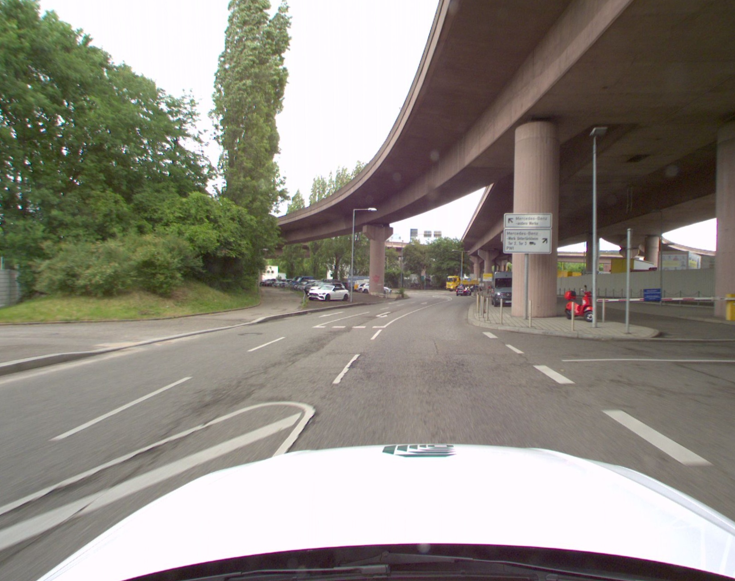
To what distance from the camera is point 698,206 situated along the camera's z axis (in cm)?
3986

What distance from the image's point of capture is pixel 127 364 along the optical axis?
9415 millimetres

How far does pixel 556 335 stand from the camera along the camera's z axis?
42.7 ft

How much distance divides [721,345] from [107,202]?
28.6 metres

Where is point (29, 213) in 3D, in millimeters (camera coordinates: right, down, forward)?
(-21192, -4843, 29876)

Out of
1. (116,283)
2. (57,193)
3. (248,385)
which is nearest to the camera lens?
(248,385)

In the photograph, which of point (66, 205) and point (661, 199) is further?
point (661, 199)

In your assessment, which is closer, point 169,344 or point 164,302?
point 169,344

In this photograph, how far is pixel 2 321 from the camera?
17.2 metres

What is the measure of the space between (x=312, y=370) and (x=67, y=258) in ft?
56.2

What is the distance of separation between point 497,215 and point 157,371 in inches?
2551

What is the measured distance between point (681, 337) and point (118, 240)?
84.5ft

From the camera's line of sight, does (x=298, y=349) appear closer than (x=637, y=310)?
Yes

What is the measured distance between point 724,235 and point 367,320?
16.4m

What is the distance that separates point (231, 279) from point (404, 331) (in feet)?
57.4

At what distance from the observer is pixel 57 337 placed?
1341 cm

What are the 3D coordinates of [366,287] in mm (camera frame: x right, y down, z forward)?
(125, -516, 63975)

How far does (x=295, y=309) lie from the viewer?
27.5 m

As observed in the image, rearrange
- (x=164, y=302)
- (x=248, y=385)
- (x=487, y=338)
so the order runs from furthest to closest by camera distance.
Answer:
1. (x=164, y=302)
2. (x=487, y=338)
3. (x=248, y=385)

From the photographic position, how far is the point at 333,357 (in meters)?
9.64

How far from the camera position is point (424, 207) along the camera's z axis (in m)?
44.2

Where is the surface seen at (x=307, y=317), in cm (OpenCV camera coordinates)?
(-306, 136, 2354)

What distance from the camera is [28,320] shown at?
1748 centimetres
